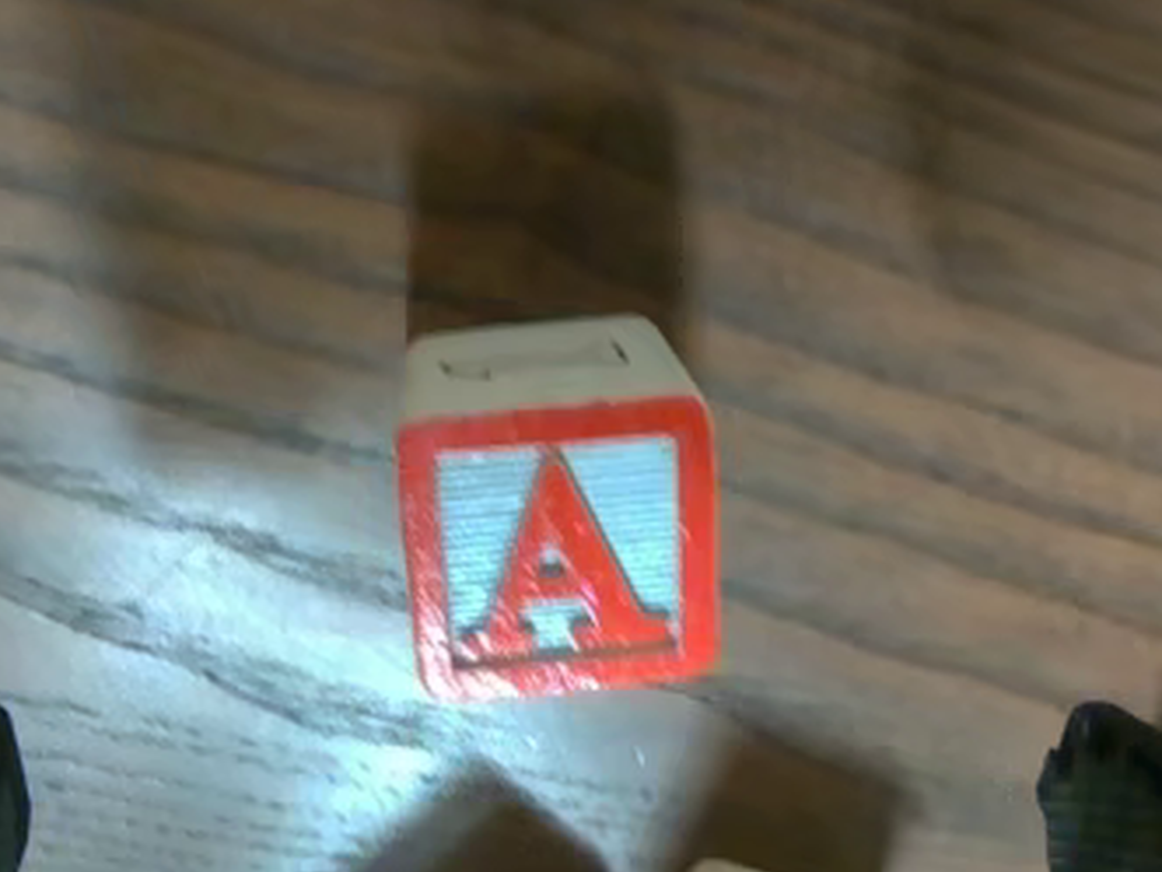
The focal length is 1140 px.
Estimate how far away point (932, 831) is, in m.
0.16
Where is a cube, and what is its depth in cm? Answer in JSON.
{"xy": [554, 450], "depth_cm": 10.5}
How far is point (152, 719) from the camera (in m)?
0.14
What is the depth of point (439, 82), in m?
0.12
